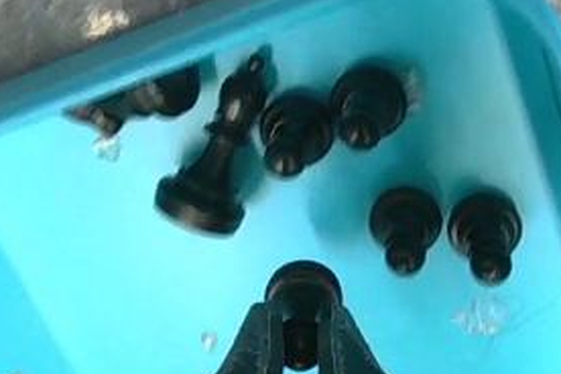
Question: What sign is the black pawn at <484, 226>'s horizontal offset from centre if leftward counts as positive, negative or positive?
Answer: negative

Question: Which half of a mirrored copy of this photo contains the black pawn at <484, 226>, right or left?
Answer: left

